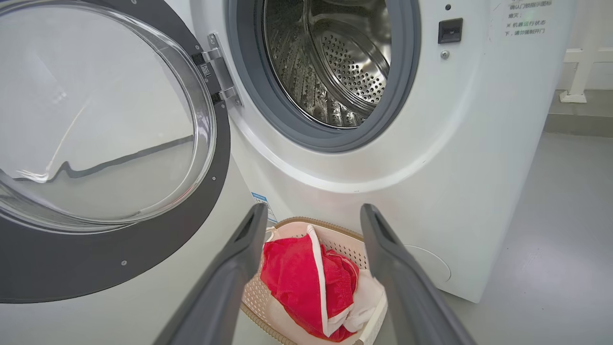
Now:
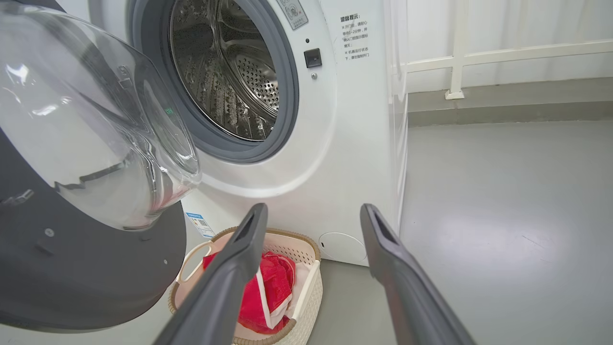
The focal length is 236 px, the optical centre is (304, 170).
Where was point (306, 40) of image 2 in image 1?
[447, 6]
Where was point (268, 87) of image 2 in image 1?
[352, 68]
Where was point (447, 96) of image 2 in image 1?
[563, 98]
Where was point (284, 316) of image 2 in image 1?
[342, 326]
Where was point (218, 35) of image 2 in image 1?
[307, 8]
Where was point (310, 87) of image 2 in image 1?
[435, 67]
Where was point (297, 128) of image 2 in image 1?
[403, 115]
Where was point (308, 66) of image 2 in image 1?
[440, 41]
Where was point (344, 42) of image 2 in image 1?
[509, 11]
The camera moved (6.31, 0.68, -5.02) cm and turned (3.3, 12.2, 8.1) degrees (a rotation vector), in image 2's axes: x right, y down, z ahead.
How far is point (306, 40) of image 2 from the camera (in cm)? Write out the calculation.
Same point in image 1: (447, 6)
Lens distortion: small
With the camera's turn undone = (447, 6) rotated by (-3.3, -12.2, -8.1) degrees = (362, 25)
Disparity in x = 362 - 306 = 56 px
Pixels from centre = 362 - 304 = 58 px
Depth = (focal length * move right - pixels from centre * move ahead) / disparity = (236 * 6.31 - 58 * (-5.02)) / 56 = (1489.16 - (-291.16)) / 56 = 1780.32 / 56 = 31.8 cm
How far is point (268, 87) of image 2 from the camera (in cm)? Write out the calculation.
Same point in image 1: (352, 68)
Lens distortion: small
With the camera's turn undone = (352, 68) rotated by (-3.3, -12.2, -8.1) degrees = (287, 83)
Disparity in x = 287 - 268 = 19 px
Pixels from centre = 287 - 304 = -17 px
Depth = (focal length * move right - pixels from centre * move ahead) / disparity = (236 * 6.31 - (-17) * (-5.02)) / 19 = (1489.16 - 85.34) / 19 = 1403.82 / 19 = 73.9 cm
